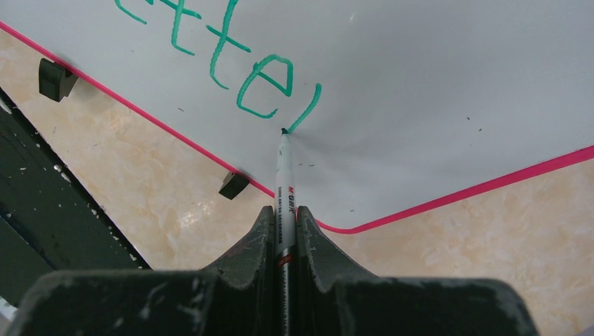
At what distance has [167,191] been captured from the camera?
0.27m

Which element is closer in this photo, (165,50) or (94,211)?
(165,50)

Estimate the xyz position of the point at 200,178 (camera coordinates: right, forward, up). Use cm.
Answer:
(-8.5, 26.8, -0.8)

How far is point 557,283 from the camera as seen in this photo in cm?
35.2

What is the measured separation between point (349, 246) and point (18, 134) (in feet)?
0.99

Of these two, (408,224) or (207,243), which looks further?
(408,224)

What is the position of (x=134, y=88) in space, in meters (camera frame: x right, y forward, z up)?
(-0.109, 0.201, 0.055)

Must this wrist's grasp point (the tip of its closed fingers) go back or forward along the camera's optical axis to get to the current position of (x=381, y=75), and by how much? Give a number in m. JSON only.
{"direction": "back", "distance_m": 0.018}

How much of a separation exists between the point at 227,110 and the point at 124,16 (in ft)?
0.23

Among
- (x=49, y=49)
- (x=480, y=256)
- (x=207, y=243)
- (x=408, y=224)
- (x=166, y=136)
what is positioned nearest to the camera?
(x=49, y=49)

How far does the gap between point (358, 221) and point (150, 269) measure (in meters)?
0.20

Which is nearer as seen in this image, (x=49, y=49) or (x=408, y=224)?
(x=49, y=49)

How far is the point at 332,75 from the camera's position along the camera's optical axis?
14.0cm

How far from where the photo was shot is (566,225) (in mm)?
331

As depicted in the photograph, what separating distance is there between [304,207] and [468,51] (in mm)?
87

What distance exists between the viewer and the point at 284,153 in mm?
165

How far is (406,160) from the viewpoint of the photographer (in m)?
0.17

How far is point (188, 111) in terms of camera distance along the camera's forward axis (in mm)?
202

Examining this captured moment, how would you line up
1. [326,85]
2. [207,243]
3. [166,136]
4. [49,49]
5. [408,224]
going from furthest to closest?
[408,224] > [207,243] > [166,136] > [49,49] > [326,85]

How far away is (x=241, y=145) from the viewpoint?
0.694 ft

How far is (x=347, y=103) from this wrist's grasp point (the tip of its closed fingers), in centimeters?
6.1

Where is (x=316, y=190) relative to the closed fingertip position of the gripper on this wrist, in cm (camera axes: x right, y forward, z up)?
(1.9, 7.6, 0.5)

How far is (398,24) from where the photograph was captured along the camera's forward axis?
0.11 m

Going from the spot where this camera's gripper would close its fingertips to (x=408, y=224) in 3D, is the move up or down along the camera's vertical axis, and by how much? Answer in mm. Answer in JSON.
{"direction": "down", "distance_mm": 34}

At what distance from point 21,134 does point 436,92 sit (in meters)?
0.30

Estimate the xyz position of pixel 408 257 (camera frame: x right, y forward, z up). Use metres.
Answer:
(0.116, 0.316, -0.092)

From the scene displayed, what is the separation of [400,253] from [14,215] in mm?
355
